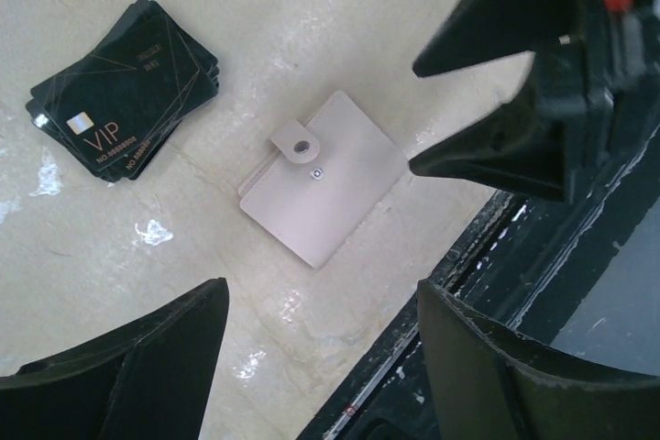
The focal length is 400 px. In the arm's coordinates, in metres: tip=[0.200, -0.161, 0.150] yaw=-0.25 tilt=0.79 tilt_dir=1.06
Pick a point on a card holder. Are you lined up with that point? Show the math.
Card holder: at (310, 192)
Spot straight below the gripper: (279, 240)
Error right in the picture ~ 0.022 m
Error up in the picture ~ 0.035 m
Picture right, in the arm's axes = (cos(yaw), sin(yaw)) = (cos(-0.25), sin(-0.25)) = (0.969, -0.247)
Picture up, in the arm's axes = (-sin(yaw), cos(yaw)) = (0.247, 0.969)
Move = error right * picture right + error up * picture up = 0.022 * (0.969, -0.247) + 0.035 * (0.247, 0.969) = (0.030, 0.028) m
Target = tip + move = (0.200, -0.161) + (0.030, 0.028) = (0.230, -0.133) m
Length of the move = sqrt(0.030**2 + 0.028**2) = 0.041 m
Lined up (within 0.02 m)? 0.041 >= 0.02, so no
